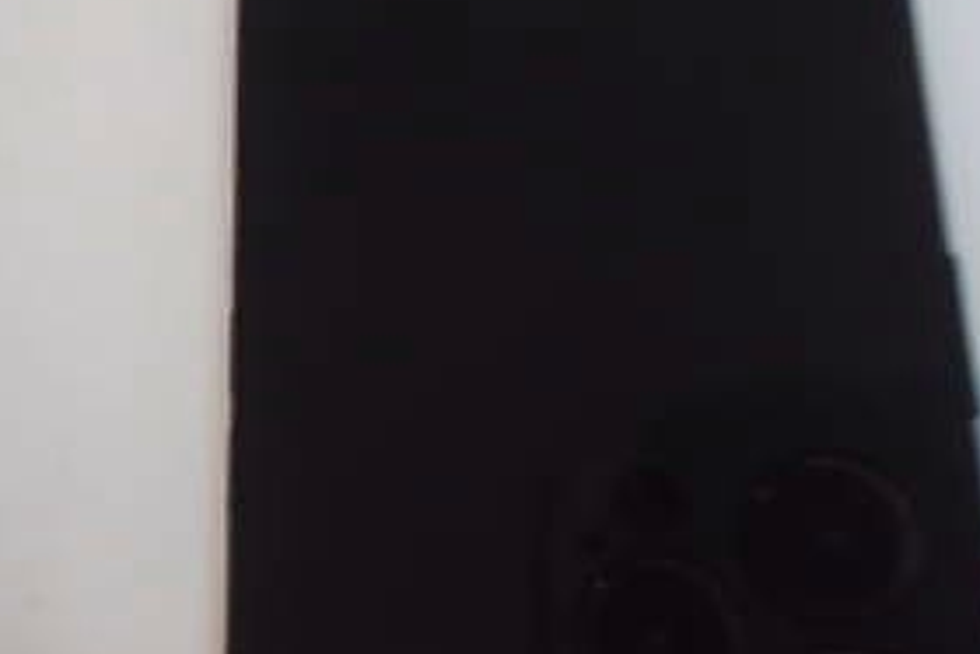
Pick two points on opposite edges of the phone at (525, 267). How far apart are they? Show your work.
True size ~ 7.9 cm
Edge pixels: (237, 305), (938, 214)
Apparent size = sqrt((938 - 237)**2 + (305 - 214)**2) = 707 px
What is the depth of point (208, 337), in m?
0.195
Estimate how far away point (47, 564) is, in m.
0.190
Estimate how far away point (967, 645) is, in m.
0.152
